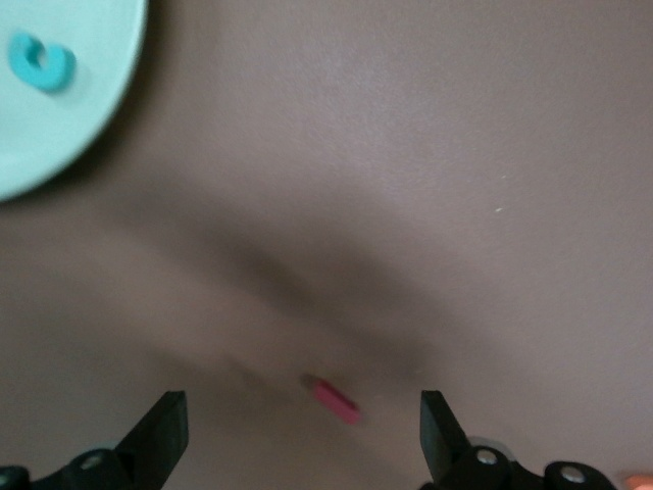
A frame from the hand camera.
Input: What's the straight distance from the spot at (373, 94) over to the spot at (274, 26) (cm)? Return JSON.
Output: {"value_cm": 5.4}
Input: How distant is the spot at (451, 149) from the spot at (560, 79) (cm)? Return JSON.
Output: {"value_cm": 5.8}
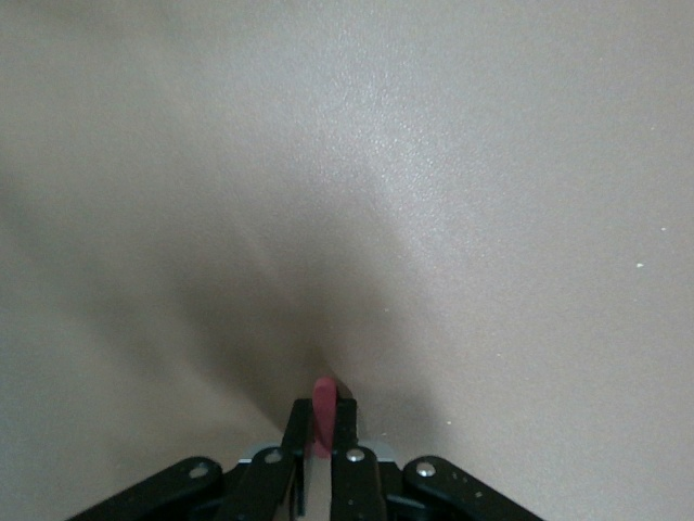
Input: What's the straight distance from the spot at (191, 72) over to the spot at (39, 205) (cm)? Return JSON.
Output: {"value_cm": 6.9}
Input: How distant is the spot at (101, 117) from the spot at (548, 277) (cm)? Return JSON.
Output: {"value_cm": 16.5}
